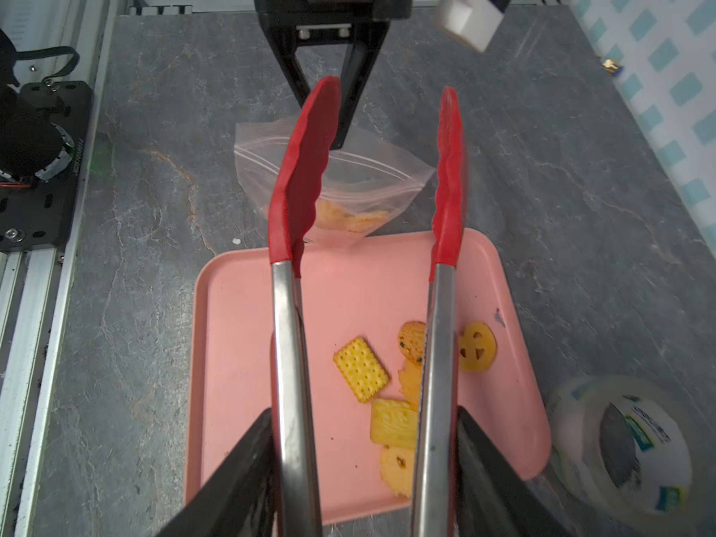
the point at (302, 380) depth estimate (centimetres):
7.9
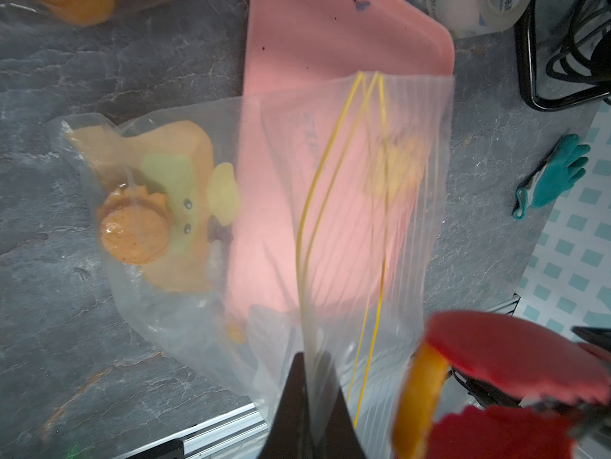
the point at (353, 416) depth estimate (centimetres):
41.7
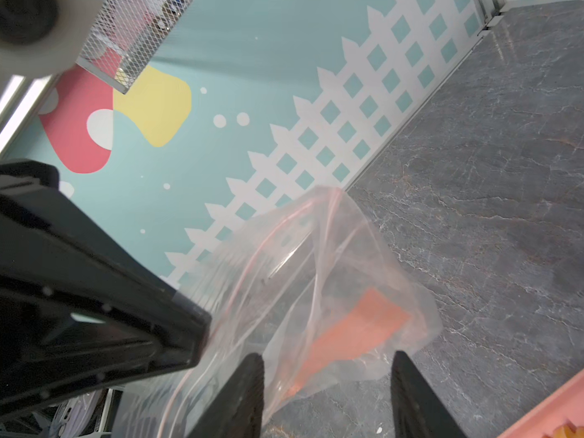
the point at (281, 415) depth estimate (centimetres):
35.6
